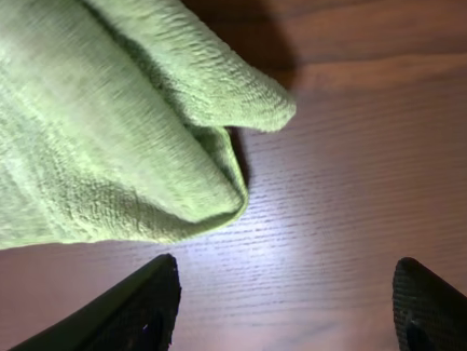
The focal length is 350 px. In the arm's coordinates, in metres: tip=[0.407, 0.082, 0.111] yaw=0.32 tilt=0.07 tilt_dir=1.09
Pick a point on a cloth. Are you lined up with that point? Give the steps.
Cloth: at (33, 181)
Spot straight below the gripper: (274, 137)
Gap right in the image ≈ -0.141 m
Gap up in the image ≈ -0.023 m
Image right, in the arm's axes = (cos(yaw), sin(yaw)) = (cos(0.32), sin(0.32)) = (0.949, 0.315)
Image up, in the arm's axes = (-sin(yaw), cos(yaw)) = (-0.315, 0.949)
Move = gap right × image right + gap up × image up = -0.141 × (0.949, 0.315) + (-0.023) × (-0.315, 0.949) = (-0.127, -0.066) m
Goal = tip + move = (0.407, 0.082) + (-0.127, -0.066) = (0.280, 0.016) m
Distance to move = √((-0.127)² + (-0.066)²) = 0.143 m
Lined up (within 0.02 m)? 0.143 ≥ 0.02, so no
